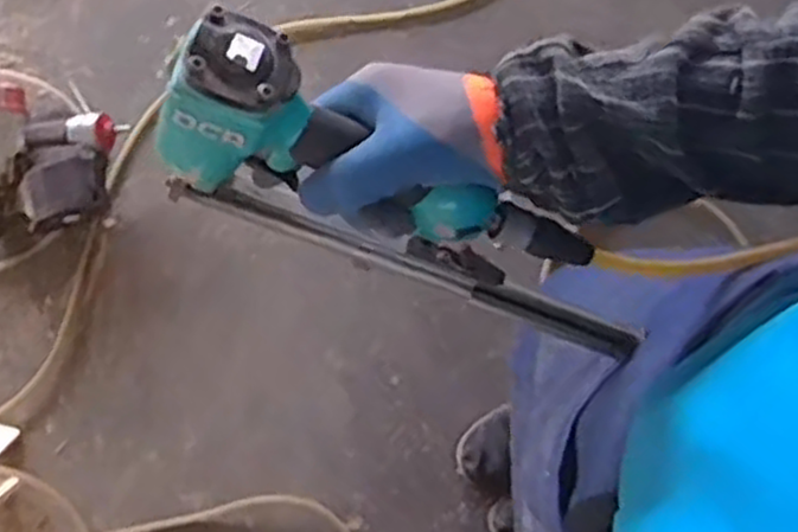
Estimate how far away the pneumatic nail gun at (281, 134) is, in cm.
54.1
